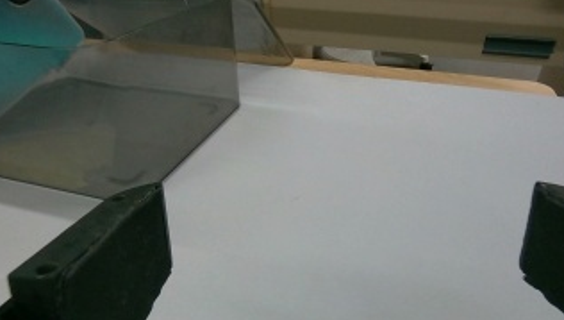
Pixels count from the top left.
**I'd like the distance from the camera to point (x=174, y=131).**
27.1 cm

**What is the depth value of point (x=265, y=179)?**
26.6 cm

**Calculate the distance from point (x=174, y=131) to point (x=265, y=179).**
7.0 cm

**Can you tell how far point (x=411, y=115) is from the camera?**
33.6 cm

